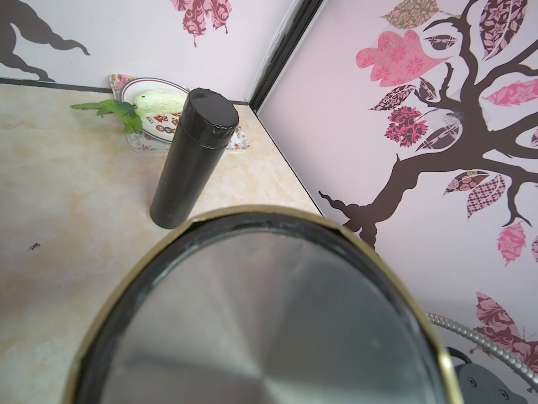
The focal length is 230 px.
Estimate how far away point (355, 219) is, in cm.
65.7
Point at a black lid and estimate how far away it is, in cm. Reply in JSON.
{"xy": [210, 115], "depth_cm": 24.6}
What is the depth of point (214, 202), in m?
0.47
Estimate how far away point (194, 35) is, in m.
0.55
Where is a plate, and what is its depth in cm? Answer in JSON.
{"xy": [159, 127], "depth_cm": 49.3}
